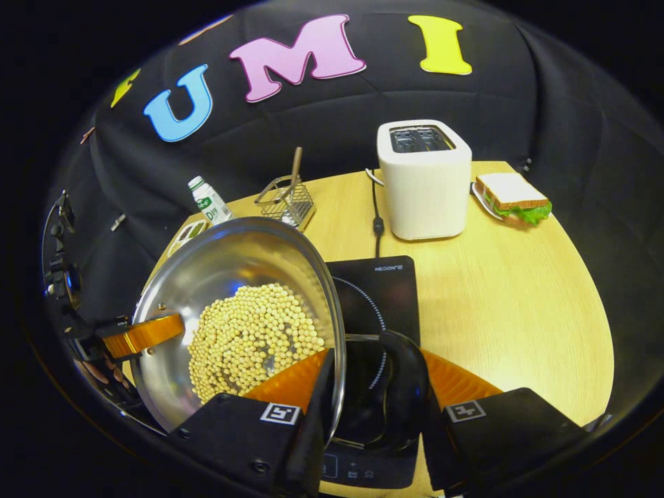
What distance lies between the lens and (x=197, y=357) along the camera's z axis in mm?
189

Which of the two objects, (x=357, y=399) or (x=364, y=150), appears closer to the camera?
(x=357, y=399)

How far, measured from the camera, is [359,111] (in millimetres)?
546

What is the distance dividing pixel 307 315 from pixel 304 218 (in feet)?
1.027

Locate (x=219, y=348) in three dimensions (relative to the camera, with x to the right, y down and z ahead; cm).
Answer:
(-12.1, 11.3, 18.7)

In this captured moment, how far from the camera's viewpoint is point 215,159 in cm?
68.3

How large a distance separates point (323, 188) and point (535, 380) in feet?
2.033

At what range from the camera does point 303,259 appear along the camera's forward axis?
0.536ft

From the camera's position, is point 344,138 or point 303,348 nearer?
point 303,348

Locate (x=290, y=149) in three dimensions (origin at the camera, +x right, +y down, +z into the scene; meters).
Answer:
(-0.149, -0.371, 0.667)

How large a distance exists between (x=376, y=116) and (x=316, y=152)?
234mm

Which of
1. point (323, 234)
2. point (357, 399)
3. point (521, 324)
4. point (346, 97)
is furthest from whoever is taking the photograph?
point (346, 97)

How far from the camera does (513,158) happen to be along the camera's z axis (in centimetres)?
55.9

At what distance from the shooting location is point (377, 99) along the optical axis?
50.6 cm

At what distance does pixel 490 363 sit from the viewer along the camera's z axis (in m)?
0.171

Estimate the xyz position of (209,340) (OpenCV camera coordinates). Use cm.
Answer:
(-14.0, 11.0, 19.9)

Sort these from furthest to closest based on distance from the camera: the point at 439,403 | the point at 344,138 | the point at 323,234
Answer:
the point at 344,138 > the point at 323,234 > the point at 439,403

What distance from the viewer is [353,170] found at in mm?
716

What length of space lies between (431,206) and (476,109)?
0.568 m

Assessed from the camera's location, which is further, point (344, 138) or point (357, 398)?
point (344, 138)

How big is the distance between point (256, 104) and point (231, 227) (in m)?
0.603

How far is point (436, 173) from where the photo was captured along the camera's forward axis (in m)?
0.232

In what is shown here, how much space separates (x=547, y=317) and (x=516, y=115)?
75.8 cm
